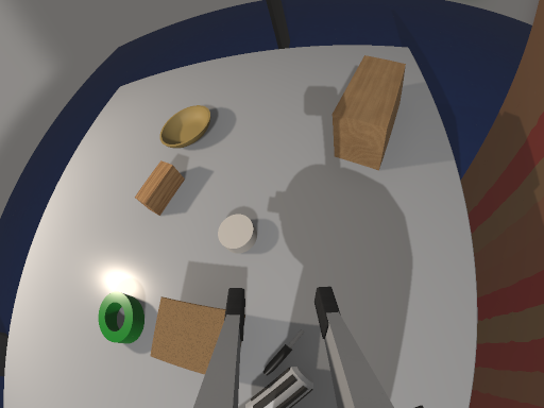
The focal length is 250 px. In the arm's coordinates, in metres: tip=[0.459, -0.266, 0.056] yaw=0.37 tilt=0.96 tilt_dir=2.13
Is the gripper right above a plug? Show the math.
Plug: at (282, 355)
Where the gripper would land if lowered straight down: (301, 311)
Gap right in the image ≈ -0.016 m
Gap up in the image ≈ -0.038 m
Image right, in the arm's axes = (cos(yaw), sin(yaw)) = (cos(0.37), sin(0.37)) = (0.932, 0.362)
Image up, in the arm's axes = (-sin(yaw), cos(yaw)) = (-0.362, 0.932)
Move = gap right · image right + gap up · image up = -0.016 · (0.932, 0.362) + (-0.038) · (-0.362, 0.932) = (-0.001, -0.041) m
Target = tip + move = (0.459, -0.266) + (-0.001, -0.041) = (0.458, -0.307) m
Length of the move = √((-0.001)² + (-0.041)²) = 0.041 m
Lined up (within 0.02 m)? 0.041 ≥ 0.02, so no
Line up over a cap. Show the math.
Cap: at (237, 234)
Where the gripper would land if lowered straight down: (301, 311)
Gap right in the image ≈ -0.054 m
Gap up in the image ≈ 0.070 m
Image right, in the arm's axes = (cos(yaw), sin(yaw)) = (cos(0.37), sin(0.37)) = (0.932, 0.362)
Image up, in the arm's axes = (-sin(yaw), cos(yaw)) = (-0.362, 0.932)
Move = gap right · image right + gap up · image up = -0.054 · (0.932, 0.362) + 0.070 · (-0.362, 0.932) = (-0.076, 0.046) m
Target = tip + move = (0.459, -0.266) + (-0.076, 0.046) = (0.383, -0.220) m
Length of the move = √((-0.076)² + 0.046²) = 0.089 m
Already lined up (within 0.02 m)? 0.089 ≥ 0.02, so no
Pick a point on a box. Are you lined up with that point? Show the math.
Box: at (186, 334)
Where the gripper would land if lowered straight down: (301, 311)
Gap right in the image ≈ -0.083 m
Gap up in the image ≈ -0.023 m
Image right, in the arm's axes = (cos(yaw), sin(yaw)) = (cos(0.37), sin(0.37)) = (0.932, 0.362)
Image up, in the arm's axes = (-sin(yaw), cos(yaw)) = (-0.362, 0.932)
Move = gap right · image right + gap up · image up = -0.083 · (0.932, 0.362) + (-0.023) · (-0.362, 0.932) = (-0.069, -0.051) m
Target = tip + move = (0.459, -0.266) + (-0.069, -0.051) = (0.390, -0.317) m
Length of the move = √((-0.069)² + (-0.051)²) = 0.086 m
Lined up (within 0.02 m)? 0.086 ≥ 0.02, so no
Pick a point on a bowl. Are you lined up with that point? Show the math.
Bowl: at (185, 126)
Where the gripper would land if lowered straight down: (301, 311)
Gap right in the image ≈ -0.153 m
Gap up in the image ≈ 0.253 m
Image right, in the arm's axes = (cos(yaw), sin(yaw)) = (cos(0.37), sin(0.37)) = (0.932, 0.362)
Image up, in the arm's axes = (-sin(yaw), cos(yaw)) = (-0.362, 0.932)
Move = gap right · image right + gap up · image up = -0.153 · (0.932, 0.362) + 0.253 · (-0.362, 0.932) = (-0.234, 0.180) m
Target = tip + move = (0.459, -0.266) + (-0.234, 0.180) = (0.225, -0.086) m
Length of the move = √((-0.234)² + 0.180²) = 0.295 m
Lined up (within 0.02 m)? 0.295 ≥ 0.02, so no
